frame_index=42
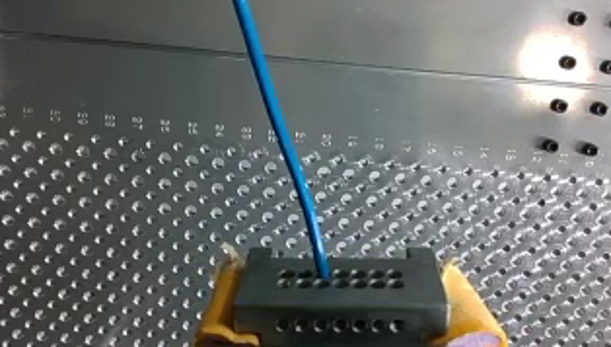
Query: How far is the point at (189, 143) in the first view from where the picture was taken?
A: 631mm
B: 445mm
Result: B
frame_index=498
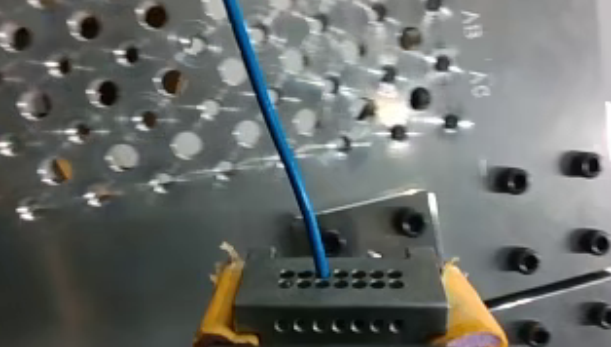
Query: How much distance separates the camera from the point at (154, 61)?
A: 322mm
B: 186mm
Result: B
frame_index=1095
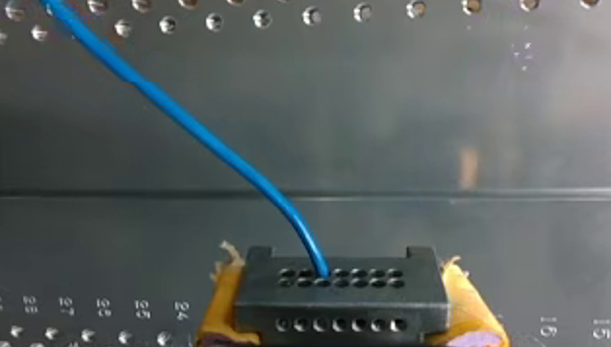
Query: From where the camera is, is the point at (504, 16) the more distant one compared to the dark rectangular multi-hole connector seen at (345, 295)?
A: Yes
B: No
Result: A
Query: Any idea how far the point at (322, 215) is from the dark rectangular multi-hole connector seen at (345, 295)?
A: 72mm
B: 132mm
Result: B
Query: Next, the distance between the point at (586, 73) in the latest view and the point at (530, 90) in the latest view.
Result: 20mm
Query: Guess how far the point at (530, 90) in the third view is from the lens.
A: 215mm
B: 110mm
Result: A
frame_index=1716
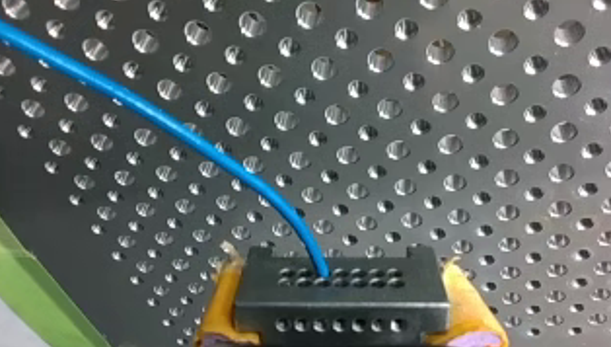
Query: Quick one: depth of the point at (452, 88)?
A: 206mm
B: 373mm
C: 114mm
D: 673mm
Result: A
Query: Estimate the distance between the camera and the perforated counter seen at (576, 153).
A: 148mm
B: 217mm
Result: B
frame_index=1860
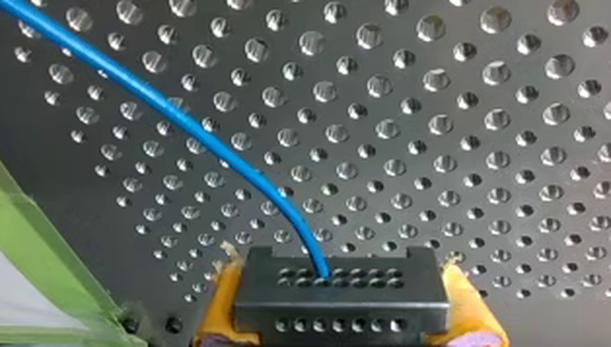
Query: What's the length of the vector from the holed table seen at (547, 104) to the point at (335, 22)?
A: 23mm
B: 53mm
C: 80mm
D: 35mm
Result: C
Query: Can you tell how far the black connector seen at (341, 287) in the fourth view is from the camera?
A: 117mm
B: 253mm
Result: A
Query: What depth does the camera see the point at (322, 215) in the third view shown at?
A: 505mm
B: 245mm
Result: B
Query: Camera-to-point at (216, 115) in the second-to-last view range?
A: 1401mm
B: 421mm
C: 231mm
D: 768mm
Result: C
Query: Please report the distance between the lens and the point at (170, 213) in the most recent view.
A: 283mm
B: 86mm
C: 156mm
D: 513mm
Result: A
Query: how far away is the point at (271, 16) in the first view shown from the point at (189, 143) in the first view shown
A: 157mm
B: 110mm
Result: B
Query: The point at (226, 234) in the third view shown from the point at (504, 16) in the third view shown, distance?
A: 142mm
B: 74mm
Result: A
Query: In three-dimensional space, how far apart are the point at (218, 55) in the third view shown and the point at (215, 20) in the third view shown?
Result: 14mm
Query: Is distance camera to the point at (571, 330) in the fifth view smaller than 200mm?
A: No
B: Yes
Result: A
